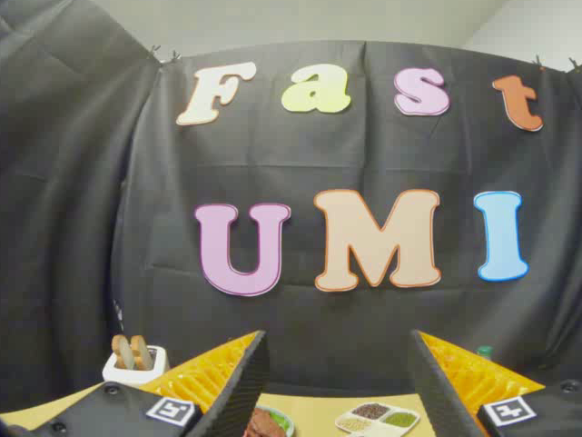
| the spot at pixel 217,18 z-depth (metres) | 1.608 |
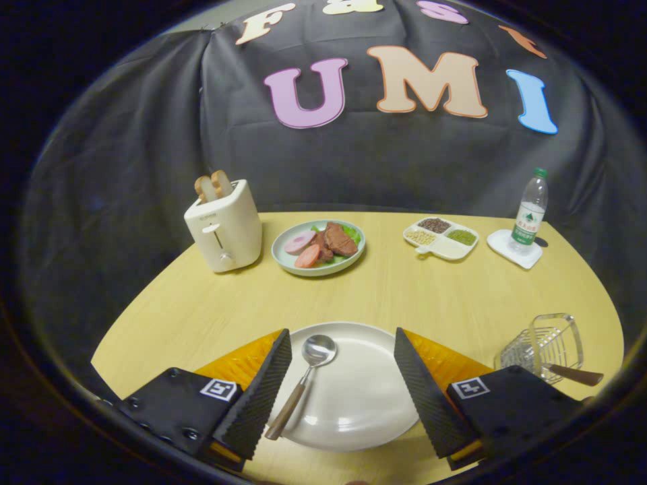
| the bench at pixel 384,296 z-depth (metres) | 0.353 |
